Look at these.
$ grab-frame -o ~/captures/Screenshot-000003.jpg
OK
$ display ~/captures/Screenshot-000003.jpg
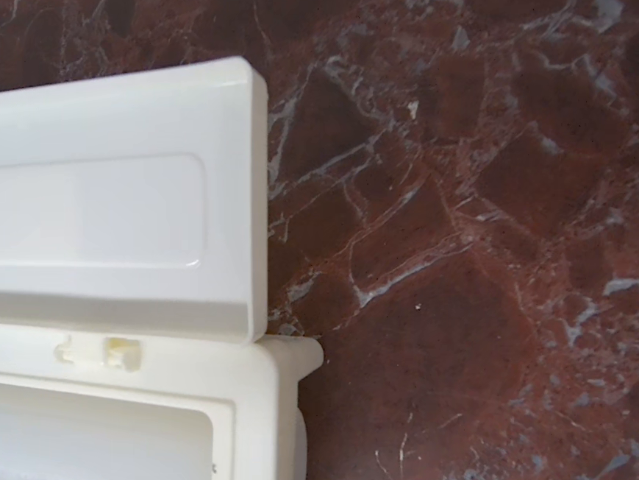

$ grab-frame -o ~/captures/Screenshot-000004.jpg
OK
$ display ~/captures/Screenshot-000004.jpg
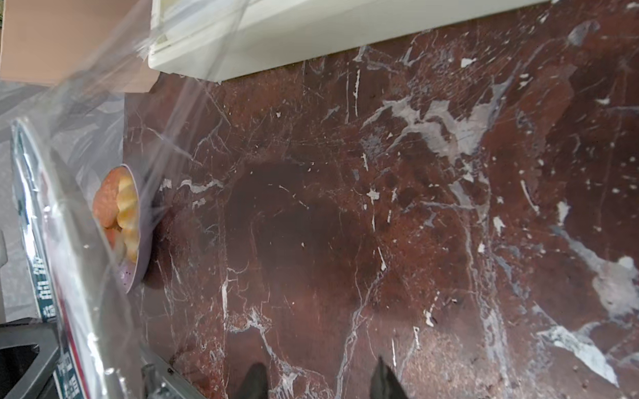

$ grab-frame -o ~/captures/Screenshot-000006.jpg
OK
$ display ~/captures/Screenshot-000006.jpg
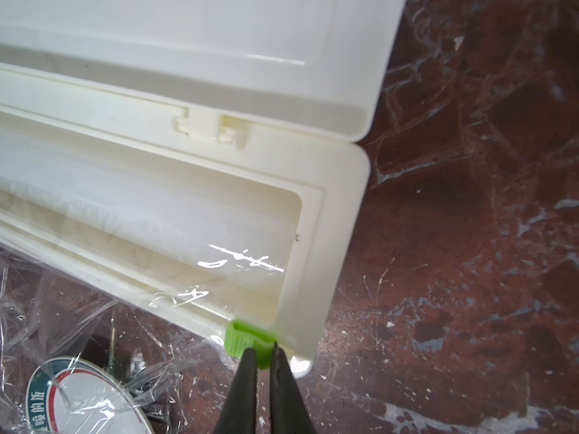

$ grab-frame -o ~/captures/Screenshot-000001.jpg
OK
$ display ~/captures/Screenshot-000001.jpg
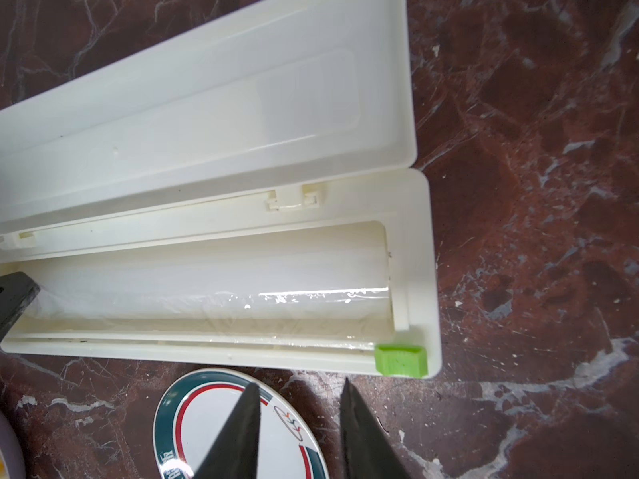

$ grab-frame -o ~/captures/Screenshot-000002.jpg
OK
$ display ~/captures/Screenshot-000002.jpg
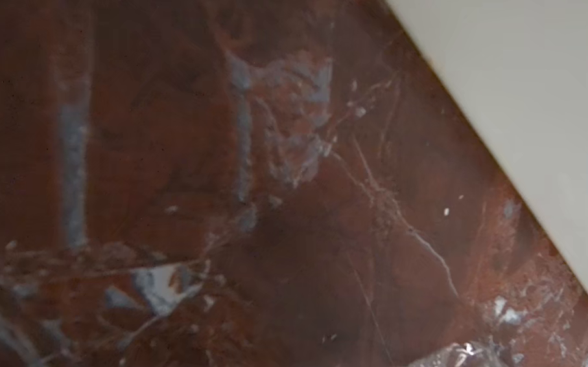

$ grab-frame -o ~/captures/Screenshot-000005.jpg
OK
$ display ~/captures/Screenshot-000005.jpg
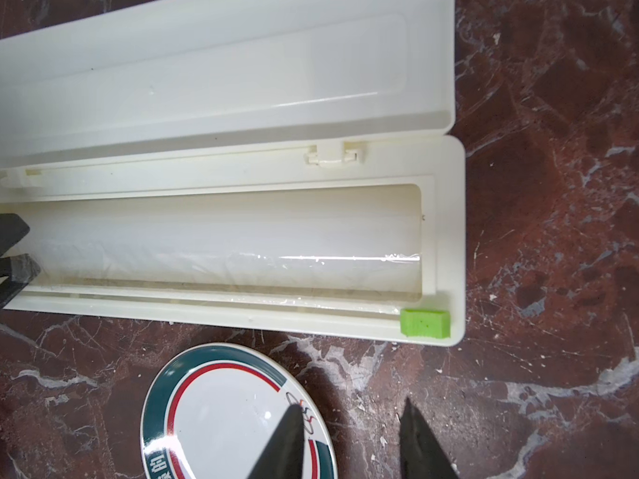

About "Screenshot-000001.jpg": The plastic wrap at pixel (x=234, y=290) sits 15.5 centimeters from the camera.
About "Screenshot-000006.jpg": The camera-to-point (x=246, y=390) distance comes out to 7.0 centimeters.
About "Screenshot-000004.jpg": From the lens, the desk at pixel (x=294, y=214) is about 30.0 centimeters away.
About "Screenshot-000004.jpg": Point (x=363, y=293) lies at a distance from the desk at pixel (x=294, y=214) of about 9.0 centimeters.
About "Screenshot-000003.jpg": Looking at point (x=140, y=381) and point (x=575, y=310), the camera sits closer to point (x=140, y=381).
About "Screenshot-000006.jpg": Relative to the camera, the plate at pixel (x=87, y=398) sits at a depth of 23.5 centimeters.
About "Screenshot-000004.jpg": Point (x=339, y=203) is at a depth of 26.3 centimeters.
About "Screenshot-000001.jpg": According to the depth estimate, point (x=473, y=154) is 18.4 centimeters from the camera.
